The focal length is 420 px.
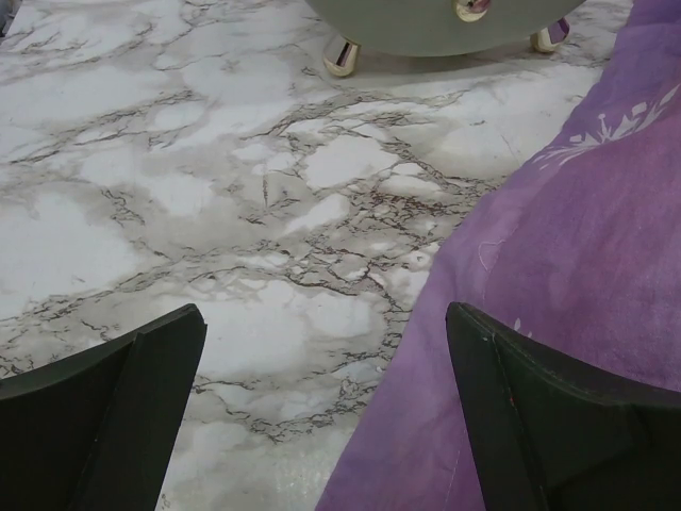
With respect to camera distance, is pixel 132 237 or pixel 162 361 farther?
pixel 132 237

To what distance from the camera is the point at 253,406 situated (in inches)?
7.23

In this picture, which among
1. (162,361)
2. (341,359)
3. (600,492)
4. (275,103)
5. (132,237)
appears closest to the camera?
(600,492)

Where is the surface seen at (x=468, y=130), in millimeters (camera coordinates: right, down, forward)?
(80, -84, 267)

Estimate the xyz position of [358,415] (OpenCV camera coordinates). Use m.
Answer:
(0.006, 0.067, 0.180)

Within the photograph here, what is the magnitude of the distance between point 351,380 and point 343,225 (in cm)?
8.6

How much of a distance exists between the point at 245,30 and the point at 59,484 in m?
0.349

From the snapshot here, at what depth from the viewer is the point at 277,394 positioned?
0.186m

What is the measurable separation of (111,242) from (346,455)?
17.1 centimetres

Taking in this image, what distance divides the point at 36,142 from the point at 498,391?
32.1cm

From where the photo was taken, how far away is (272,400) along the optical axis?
0.605ft

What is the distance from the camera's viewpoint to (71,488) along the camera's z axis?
3.03 inches

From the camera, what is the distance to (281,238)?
0.229 m

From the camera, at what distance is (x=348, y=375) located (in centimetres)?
18.9

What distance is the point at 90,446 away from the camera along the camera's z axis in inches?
3.23

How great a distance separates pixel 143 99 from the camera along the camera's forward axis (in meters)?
0.296

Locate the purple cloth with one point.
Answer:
[575,245]

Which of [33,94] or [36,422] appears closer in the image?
[36,422]
